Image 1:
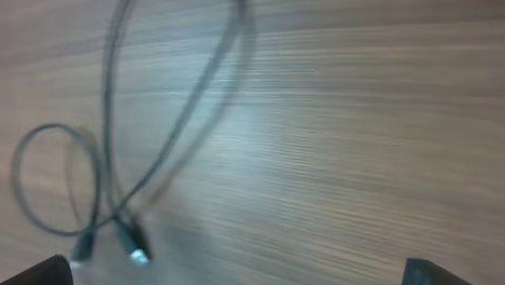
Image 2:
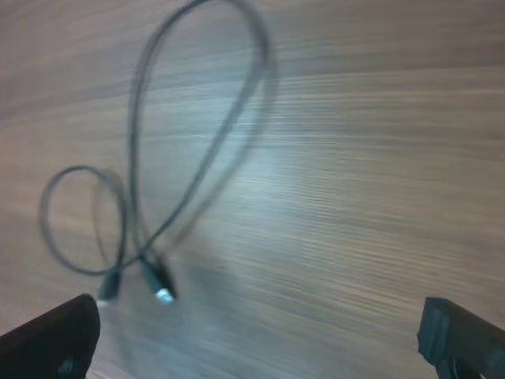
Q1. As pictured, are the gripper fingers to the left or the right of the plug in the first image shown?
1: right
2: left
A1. 1: right

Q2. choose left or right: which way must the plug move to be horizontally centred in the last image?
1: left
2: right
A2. 2: right

